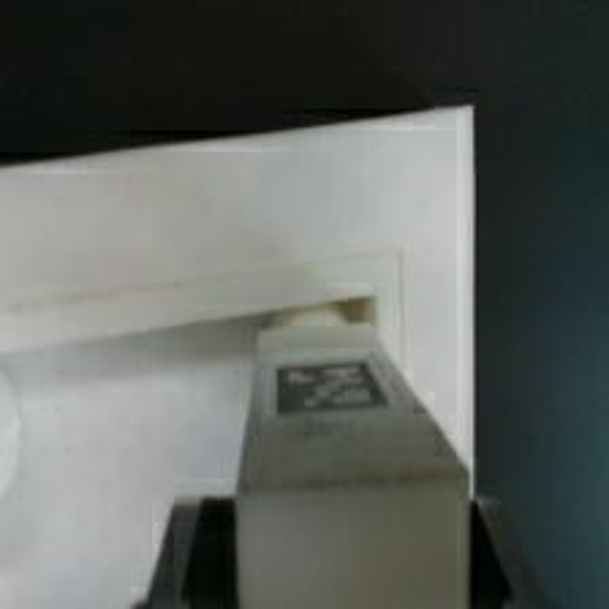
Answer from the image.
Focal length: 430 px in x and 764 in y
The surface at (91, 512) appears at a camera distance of 15.1 cm.
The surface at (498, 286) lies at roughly 15.2 cm from the camera.
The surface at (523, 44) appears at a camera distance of 14.2 cm.
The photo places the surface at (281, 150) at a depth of 11.4 cm.
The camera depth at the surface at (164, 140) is 13.8 cm.
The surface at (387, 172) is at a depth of 11.7 cm.
